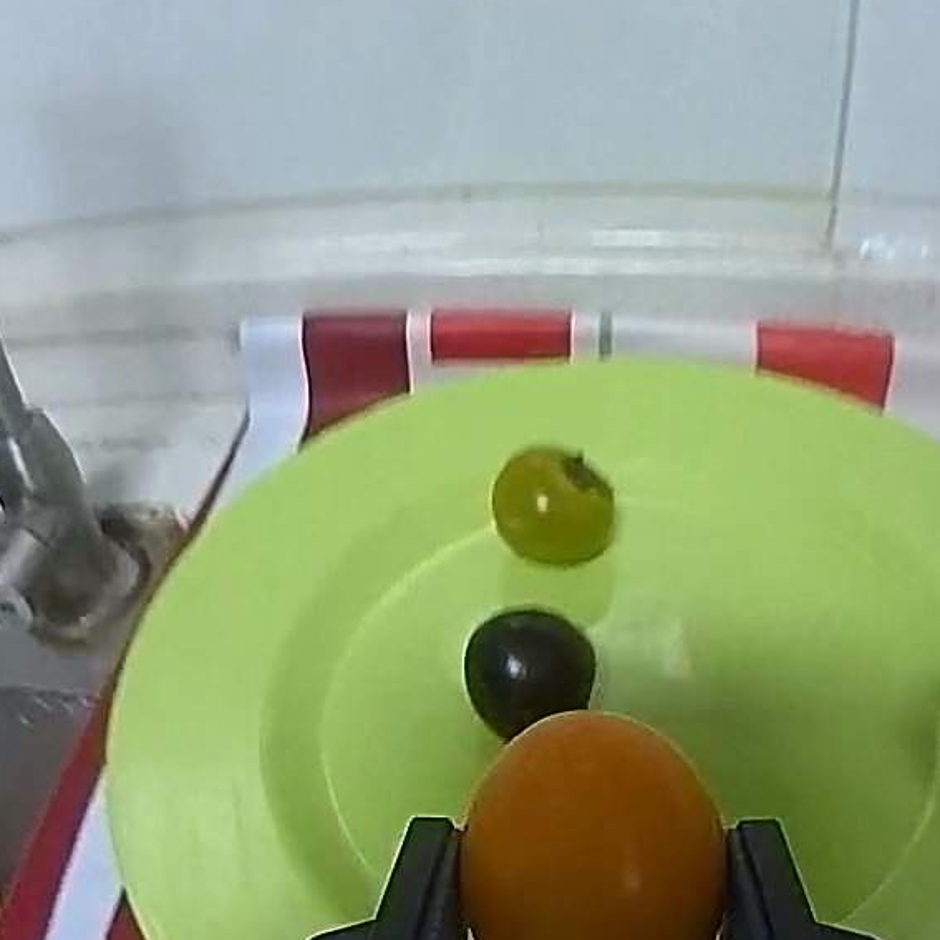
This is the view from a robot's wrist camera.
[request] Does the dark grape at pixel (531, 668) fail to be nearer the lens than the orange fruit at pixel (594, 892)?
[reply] Yes
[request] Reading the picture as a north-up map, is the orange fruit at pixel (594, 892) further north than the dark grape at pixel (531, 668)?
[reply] No
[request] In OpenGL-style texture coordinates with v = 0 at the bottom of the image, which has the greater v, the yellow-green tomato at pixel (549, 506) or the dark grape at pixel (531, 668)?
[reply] The yellow-green tomato
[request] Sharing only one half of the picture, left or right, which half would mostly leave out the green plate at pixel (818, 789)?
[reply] Left
